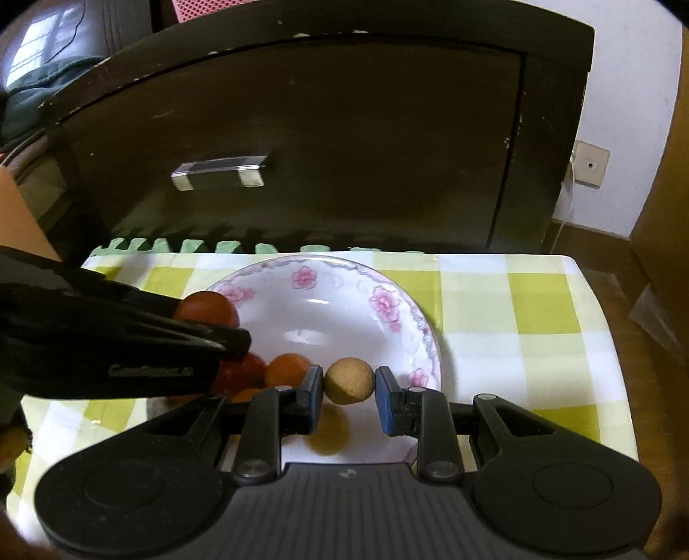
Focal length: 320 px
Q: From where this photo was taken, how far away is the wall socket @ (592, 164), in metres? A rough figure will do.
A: That's 0.48 metres.
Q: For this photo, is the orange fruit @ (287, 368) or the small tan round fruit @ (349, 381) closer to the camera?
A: That's the small tan round fruit.
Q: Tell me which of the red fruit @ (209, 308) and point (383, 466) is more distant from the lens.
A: Looks like the red fruit @ (209, 308).
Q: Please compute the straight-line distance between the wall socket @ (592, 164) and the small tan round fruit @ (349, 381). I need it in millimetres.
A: Around 691 millimetres, point to point.
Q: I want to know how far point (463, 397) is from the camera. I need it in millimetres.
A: Estimated at 188 millimetres.
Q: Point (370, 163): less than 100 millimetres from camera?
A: no
